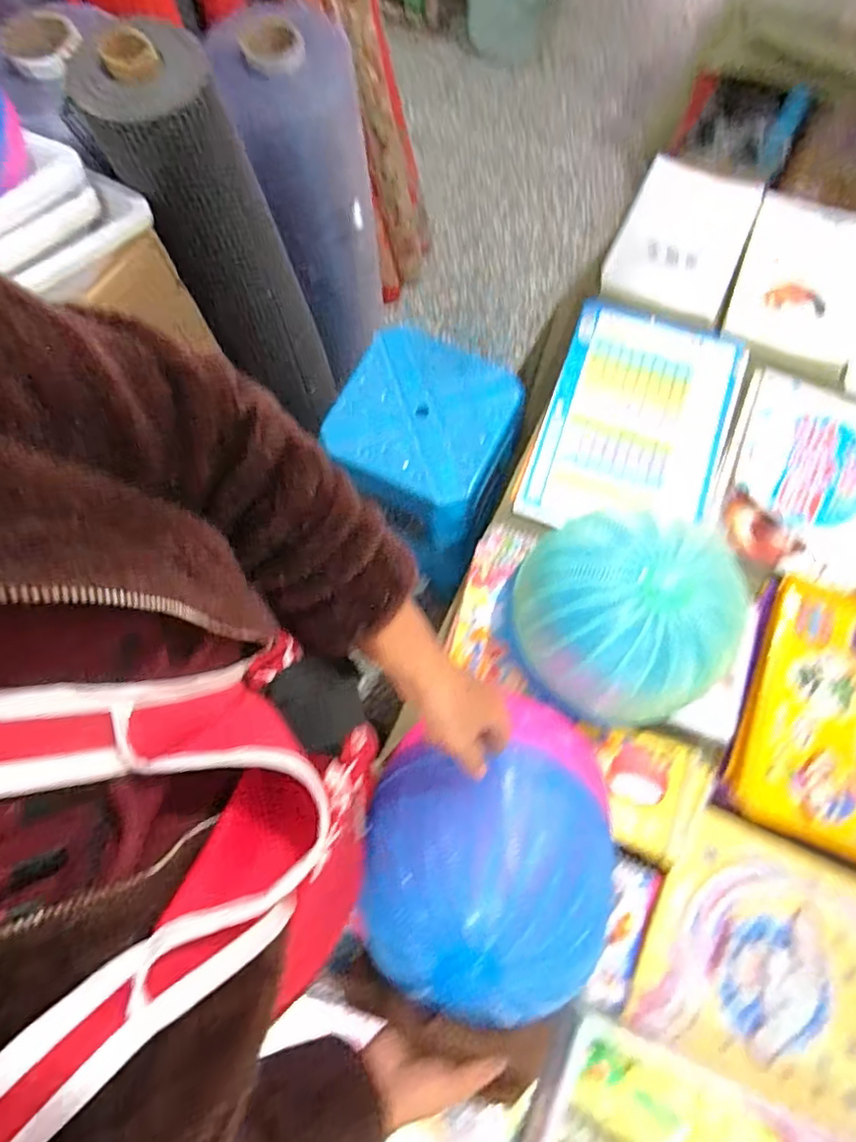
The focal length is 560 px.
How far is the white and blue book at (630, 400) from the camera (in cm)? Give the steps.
Opposite edges: (614, 306), (548, 527)
True size ~ 34.4 cm
Size in pixels = sqrt((614 - 548)**2 + (527 - 306)**2) = 231 px
Distance = focal length * true size / size in pixels = 560 * 34.4 / 231 = 83.4 cm
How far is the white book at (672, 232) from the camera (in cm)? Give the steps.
Opposite edges: (705, 171), (653, 311)
True size ~ 24.0 cm
Size in pixels = sqrt((705 - 653)**2 + (311 - 171)**2) = 149 px
Distance = focal length * true size / size in pixels = 560 * 24.0 / 149 = 90.2 cm
